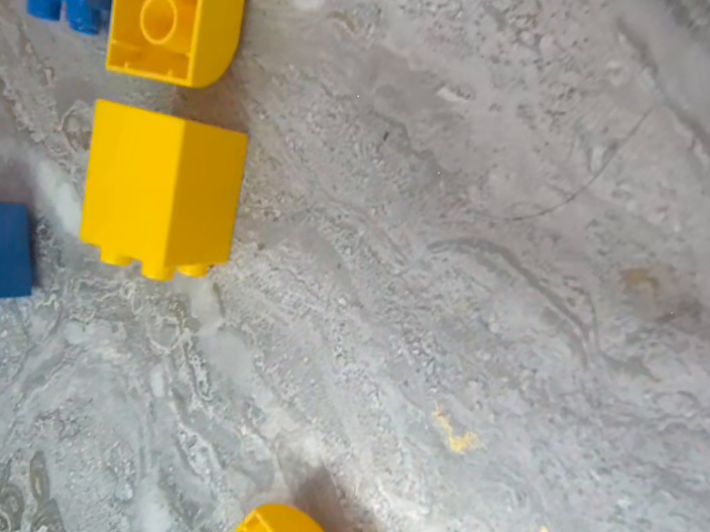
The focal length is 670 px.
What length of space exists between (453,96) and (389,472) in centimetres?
10.3

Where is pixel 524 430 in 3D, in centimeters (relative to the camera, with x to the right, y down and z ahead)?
(4.7, 4.3, 18.1)

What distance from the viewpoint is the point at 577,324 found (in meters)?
0.174

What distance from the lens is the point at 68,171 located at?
0.805 feet

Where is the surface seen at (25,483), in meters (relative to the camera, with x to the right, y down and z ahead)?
(-0.131, 0.082, 0.262)

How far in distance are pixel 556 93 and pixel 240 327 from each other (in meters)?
0.115

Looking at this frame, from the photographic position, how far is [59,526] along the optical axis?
0.255m

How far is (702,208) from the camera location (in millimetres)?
162

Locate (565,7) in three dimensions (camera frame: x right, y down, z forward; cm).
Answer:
(5.3, -6.0, 17.4)

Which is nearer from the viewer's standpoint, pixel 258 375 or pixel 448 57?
pixel 448 57

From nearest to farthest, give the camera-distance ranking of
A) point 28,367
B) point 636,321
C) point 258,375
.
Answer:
point 636,321
point 258,375
point 28,367

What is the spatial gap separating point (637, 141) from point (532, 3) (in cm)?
4.3

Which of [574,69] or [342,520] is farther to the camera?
[342,520]

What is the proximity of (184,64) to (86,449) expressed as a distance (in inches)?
5.39

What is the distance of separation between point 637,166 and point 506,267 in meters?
0.040

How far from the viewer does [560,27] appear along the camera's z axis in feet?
0.572

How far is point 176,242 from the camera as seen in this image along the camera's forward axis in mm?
192

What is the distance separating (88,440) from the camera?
0.247 m

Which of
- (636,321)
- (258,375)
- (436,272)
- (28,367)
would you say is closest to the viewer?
(636,321)

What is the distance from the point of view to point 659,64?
16.5 centimetres

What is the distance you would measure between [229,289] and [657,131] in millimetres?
132

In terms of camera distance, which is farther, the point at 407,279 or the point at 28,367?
the point at 28,367

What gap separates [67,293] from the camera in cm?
24.8
